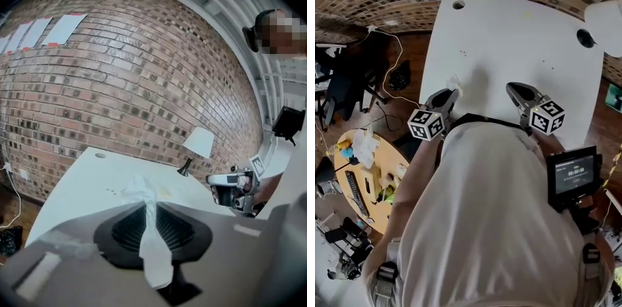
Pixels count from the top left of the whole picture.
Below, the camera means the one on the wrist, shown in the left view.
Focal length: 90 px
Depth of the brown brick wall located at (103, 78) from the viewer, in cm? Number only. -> 38.2
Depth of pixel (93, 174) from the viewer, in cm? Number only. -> 29.9
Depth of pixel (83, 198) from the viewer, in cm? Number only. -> 19.4
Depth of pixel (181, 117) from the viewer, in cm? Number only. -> 63.7
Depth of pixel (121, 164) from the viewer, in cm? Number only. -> 46.2
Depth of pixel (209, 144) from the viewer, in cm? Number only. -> 56.0
